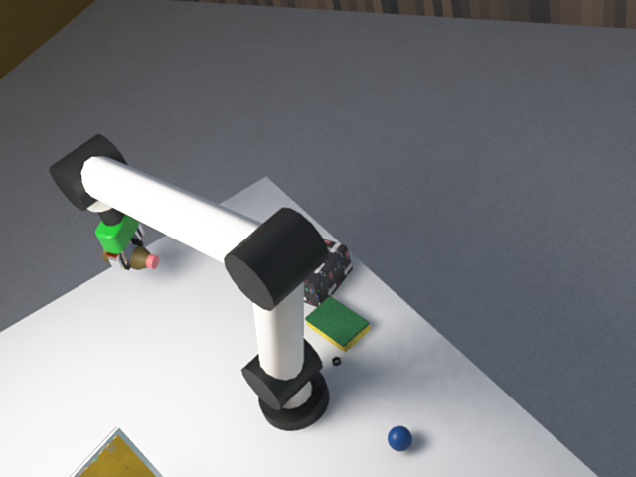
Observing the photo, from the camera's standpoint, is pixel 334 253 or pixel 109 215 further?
pixel 334 253

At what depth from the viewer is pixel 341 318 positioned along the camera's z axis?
60.86 inches

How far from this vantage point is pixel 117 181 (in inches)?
51.50

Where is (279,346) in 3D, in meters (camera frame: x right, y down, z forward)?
(-0.060, 0.168, 1.223)

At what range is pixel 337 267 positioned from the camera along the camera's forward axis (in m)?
1.612

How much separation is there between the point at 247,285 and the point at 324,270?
532 millimetres

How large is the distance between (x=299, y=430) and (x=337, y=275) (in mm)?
349

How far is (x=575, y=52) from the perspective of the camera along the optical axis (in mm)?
3344

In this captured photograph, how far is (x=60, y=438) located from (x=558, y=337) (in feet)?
4.829

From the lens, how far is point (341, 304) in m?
1.572

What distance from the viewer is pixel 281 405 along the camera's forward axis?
1348 millimetres

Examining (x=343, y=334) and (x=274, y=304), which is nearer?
(x=274, y=304)

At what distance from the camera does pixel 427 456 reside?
1.320 m

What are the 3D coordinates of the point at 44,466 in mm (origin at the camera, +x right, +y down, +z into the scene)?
(-517, 431, 1479)

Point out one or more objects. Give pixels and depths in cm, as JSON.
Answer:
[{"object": "sponge", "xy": [337, 324], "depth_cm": 153.7}]

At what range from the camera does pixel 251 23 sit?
417.1cm

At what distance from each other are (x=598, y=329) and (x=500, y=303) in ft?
0.999

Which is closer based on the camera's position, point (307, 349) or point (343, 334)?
point (307, 349)
